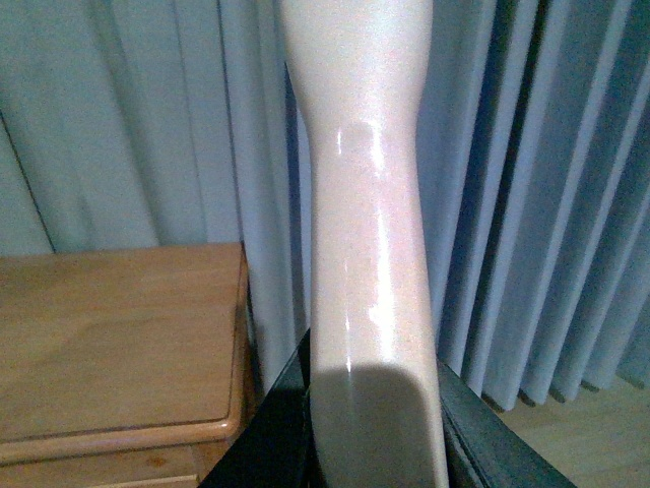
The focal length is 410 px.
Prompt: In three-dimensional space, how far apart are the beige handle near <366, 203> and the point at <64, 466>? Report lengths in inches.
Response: 19.7

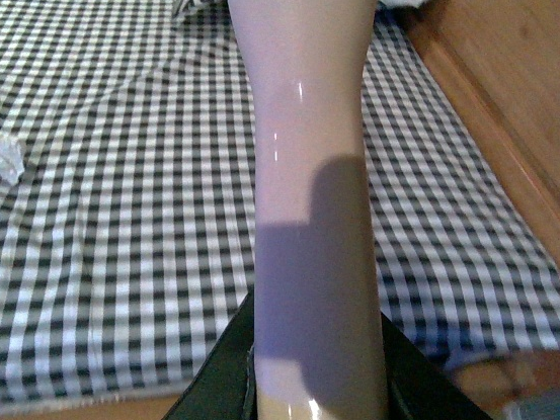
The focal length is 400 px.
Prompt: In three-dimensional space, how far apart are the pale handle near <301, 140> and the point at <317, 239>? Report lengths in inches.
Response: 0.8

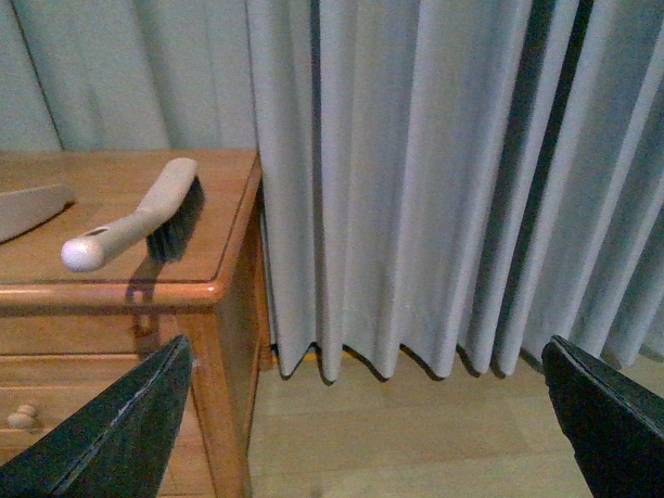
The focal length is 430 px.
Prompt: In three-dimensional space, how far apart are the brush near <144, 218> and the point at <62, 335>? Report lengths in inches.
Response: 7.0

